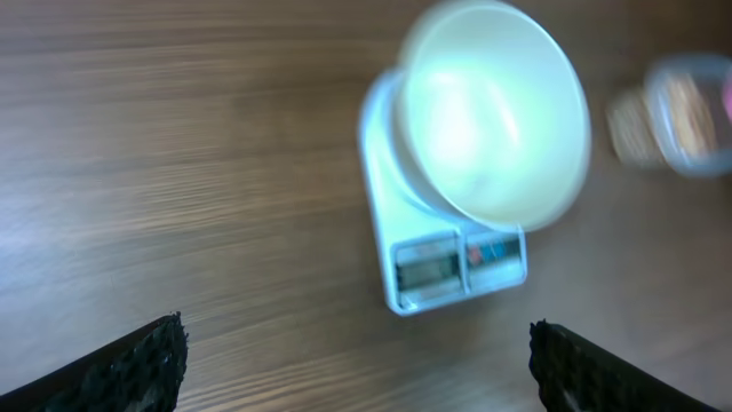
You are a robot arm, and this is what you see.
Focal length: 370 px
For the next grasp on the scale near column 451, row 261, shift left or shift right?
right
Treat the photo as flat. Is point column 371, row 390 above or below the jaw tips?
below
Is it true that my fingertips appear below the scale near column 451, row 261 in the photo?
yes
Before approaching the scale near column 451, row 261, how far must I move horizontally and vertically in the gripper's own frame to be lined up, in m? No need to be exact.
0.08m to the right / 0.12m down
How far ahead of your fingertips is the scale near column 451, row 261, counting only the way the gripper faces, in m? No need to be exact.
0.21m
